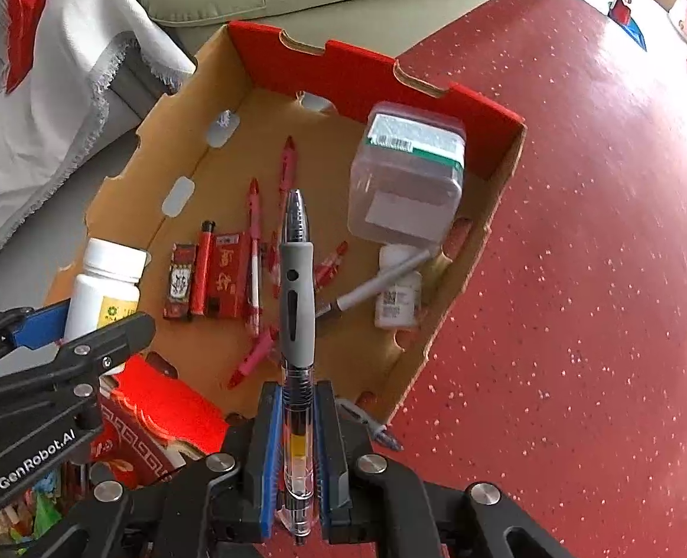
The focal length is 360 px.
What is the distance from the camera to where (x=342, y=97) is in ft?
0.89

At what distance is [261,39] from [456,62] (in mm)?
191

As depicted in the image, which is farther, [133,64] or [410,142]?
[133,64]

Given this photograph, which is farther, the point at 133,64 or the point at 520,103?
the point at 133,64

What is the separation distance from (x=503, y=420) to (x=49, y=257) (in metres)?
1.20

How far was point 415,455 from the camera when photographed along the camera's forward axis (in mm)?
246

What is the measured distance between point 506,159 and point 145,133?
25.3cm

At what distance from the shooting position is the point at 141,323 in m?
0.15

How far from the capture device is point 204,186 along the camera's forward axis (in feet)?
0.97

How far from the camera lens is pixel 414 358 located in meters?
0.20

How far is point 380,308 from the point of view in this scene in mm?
240

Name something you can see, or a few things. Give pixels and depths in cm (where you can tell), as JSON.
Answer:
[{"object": "red patterned box", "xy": [136, 431], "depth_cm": 17.8}, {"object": "grey-grip clear pen", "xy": [296, 309]}, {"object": "red speckled table", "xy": [591, 250], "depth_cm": 26.1}]

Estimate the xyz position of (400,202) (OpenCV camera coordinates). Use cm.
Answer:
(3.3, -4.5, 20.8)

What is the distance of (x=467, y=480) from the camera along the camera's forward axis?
23.7 cm

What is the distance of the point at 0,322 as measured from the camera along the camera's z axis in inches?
4.40

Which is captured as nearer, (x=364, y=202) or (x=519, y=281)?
(x=364, y=202)

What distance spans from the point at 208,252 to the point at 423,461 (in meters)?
0.23

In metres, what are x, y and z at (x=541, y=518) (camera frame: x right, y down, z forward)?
(0.172, 0.191, 0.221)
